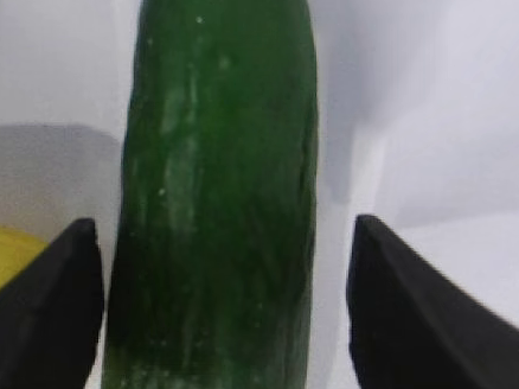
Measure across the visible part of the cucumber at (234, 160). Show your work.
Real size ≈ 3.7 cm
Opposite edges: (123, 152), (315, 166)
Apparent size = sqrt((315 - 123)^2 + (166 - 152)^2) = 193 px
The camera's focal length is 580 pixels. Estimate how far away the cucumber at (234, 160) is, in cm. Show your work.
Depth = focal length * real size / apparent size = 580 * 3.7 / 193 = 11.1 cm
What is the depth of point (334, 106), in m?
0.137
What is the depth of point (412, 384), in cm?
8.4
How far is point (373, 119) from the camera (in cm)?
13.6
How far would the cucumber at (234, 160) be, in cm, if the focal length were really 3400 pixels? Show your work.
Depth = focal length * real size / apparent size = 3400 * 3.7 / 193 = 65.2 cm
